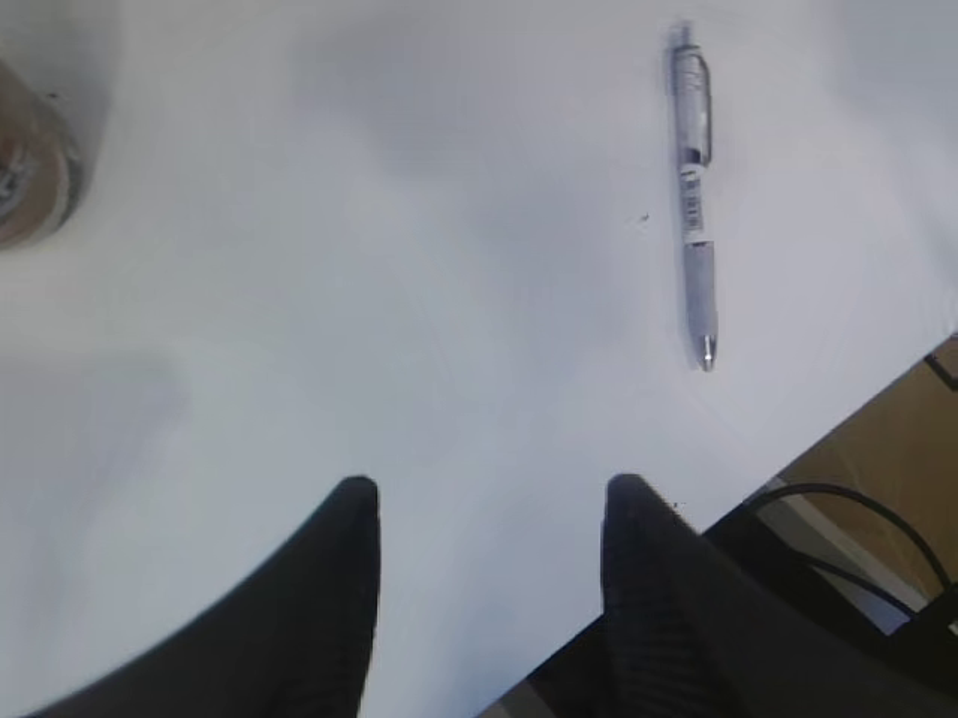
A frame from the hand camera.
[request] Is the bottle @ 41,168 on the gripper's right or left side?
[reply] left
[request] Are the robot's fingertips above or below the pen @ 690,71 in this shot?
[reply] below
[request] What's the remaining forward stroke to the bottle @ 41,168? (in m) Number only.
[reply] 0.128
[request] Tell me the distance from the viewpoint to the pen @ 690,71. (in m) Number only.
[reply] 0.313
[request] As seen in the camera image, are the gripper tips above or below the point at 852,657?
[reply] above
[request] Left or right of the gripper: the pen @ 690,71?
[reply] right
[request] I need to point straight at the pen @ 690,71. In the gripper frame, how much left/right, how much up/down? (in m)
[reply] right 0.085 and up 0.064
